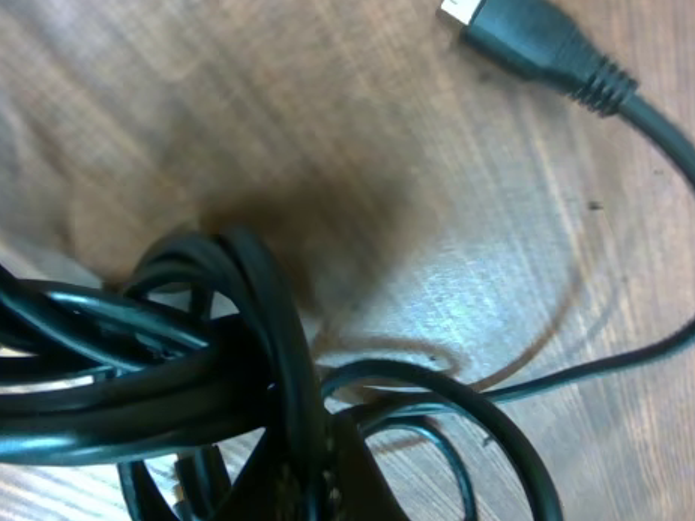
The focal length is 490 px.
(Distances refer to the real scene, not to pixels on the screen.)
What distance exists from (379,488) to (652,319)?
181 millimetres

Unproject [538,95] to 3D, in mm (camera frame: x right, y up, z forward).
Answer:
(49, 43, 128)

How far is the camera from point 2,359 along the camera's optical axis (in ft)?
0.31

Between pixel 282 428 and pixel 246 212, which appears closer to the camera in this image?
pixel 282 428

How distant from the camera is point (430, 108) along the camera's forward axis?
4.76 inches

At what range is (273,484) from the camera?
64 mm

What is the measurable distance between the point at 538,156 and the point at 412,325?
6.4cm

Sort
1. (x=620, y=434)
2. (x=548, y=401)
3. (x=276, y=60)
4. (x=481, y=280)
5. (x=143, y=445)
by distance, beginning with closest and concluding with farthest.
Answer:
1. (x=143, y=445)
2. (x=276, y=60)
3. (x=481, y=280)
4. (x=548, y=401)
5. (x=620, y=434)

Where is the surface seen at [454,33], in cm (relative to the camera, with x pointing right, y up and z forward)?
(2.4, 5.2, 11.2)

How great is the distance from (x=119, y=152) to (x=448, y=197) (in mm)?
85

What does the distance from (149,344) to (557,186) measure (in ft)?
0.40

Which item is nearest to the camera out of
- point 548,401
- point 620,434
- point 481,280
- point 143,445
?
point 143,445

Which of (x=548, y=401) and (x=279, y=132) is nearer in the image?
(x=279, y=132)

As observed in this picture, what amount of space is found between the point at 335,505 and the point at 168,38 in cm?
8.9

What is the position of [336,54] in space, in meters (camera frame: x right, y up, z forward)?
(-0.002, 0.045, 0.107)

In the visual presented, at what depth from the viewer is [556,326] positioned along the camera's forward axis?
0.19 meters

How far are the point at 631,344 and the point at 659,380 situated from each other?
0.04m

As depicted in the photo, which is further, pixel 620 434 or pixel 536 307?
pixel 620 434

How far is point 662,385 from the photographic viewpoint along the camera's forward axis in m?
0.24

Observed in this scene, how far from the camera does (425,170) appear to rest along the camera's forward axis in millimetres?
130

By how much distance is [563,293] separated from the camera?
17.7cm

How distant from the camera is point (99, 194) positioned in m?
0.11

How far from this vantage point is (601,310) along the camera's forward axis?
18.9 cm
